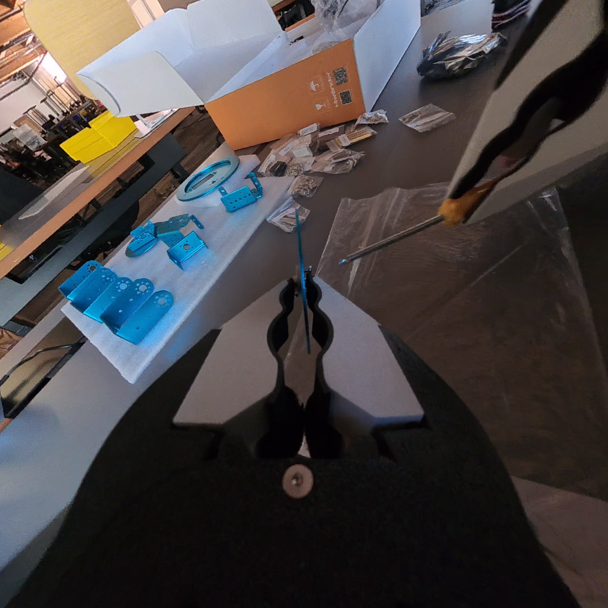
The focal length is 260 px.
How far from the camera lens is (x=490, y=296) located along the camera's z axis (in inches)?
6.44

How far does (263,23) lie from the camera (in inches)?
23.05

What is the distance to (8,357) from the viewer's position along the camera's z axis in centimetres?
39.0

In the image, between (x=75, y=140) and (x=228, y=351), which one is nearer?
(x=228, y=351)

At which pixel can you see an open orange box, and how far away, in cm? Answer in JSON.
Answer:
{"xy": [289, 95], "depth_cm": 38.2}

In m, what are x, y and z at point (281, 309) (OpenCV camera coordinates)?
(-0.009, 0.002, 0.105)

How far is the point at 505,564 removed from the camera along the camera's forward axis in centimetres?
4.0

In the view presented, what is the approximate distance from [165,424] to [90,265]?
471mm

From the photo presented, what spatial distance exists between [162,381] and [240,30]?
87.9 centimetres

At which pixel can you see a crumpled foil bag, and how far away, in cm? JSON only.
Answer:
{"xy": [457, 59], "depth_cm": 31.7}

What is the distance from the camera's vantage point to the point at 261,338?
0.091m

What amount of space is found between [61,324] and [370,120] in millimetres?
537

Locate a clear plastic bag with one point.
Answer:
[460, 279]

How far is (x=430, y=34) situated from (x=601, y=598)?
2.277ft

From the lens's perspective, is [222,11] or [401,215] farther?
[222,11]

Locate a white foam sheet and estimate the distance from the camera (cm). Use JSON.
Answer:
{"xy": [204, 263], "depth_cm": 31.4}

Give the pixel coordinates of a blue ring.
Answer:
(207,179)

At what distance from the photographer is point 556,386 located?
0.418 ft

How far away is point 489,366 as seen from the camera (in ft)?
0.470

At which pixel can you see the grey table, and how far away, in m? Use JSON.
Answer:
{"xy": [49, 444], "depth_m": 0.248}

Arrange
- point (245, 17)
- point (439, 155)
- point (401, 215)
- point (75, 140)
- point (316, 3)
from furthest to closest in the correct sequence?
point (75, 140) → point (245, 17) → point (316, 3) → point (439, 155) → point (401, 215)

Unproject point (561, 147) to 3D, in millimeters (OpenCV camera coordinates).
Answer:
(125, -76, 123)

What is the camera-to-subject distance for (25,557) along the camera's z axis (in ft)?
0.619
